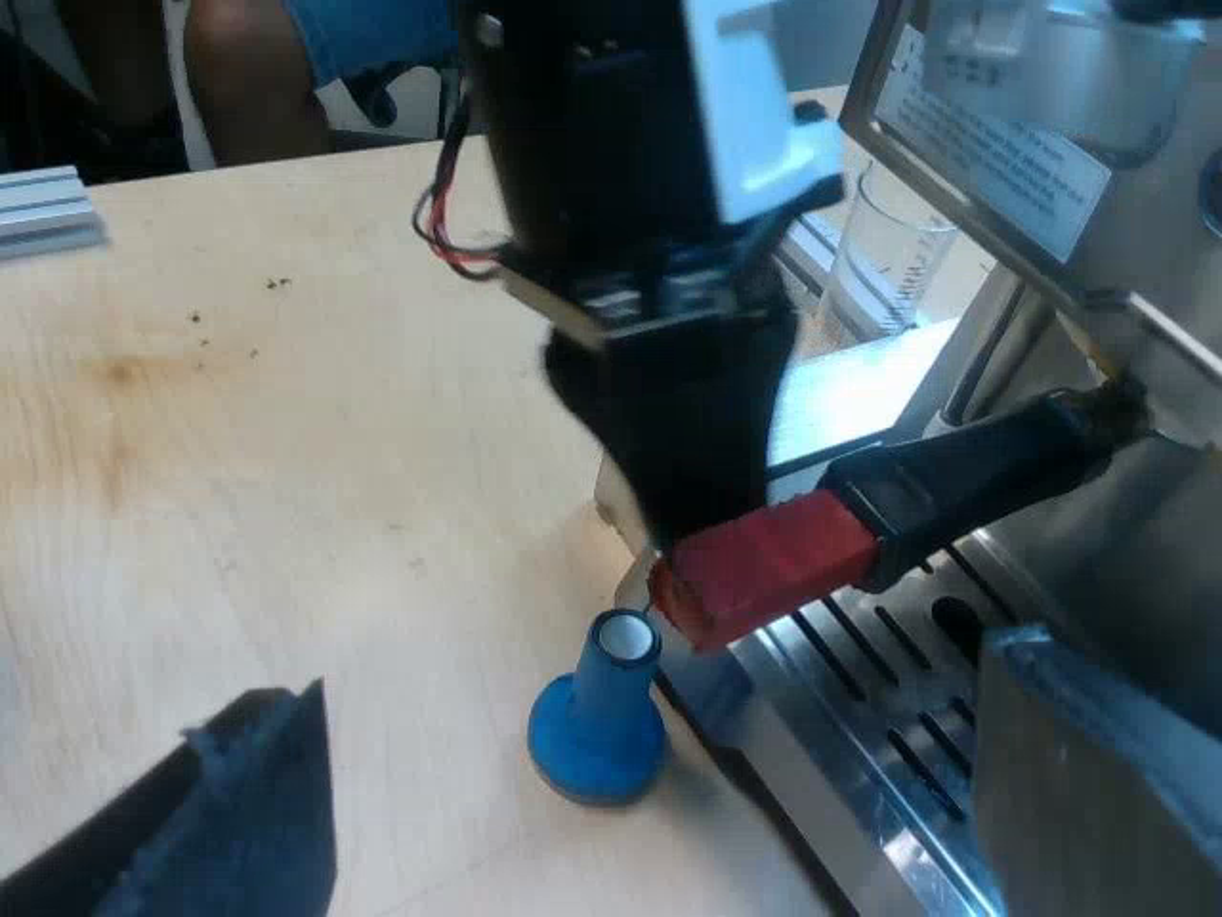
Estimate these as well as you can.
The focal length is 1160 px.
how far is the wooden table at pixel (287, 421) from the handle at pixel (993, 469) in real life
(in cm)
34cm
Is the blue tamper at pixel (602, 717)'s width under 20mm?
no
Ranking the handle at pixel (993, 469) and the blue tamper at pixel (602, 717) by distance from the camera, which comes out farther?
the blue tamper
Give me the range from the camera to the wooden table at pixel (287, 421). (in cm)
52cm
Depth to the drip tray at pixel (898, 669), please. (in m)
0.41m
